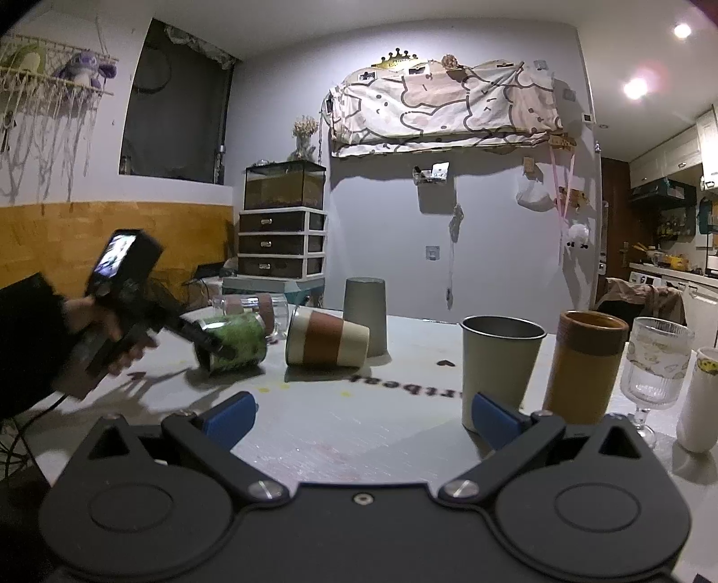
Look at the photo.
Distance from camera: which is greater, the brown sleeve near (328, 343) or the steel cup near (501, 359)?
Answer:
the brown sleeve
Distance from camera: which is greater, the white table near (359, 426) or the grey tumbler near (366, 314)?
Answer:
the grey tumbler
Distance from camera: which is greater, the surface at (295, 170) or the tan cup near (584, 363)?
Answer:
the surface at (295, 170)
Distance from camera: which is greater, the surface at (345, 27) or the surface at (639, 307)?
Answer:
the surface at (345, 27)
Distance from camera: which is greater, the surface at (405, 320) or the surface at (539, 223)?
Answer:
the surface at (539, 223)
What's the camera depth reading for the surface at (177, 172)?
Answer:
around 1.288m
